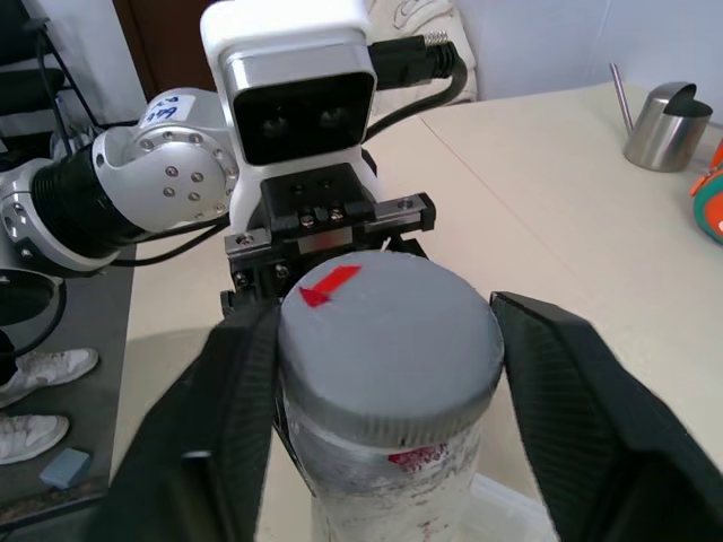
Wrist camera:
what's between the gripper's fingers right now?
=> a whitish bottle or jar with a grey lid
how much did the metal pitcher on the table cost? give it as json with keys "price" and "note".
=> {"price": null, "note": "can't tell the price from the photo"}
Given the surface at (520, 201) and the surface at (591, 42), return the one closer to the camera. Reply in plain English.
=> I'd say the surface at (520, 201).
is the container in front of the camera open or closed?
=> closed, lid on
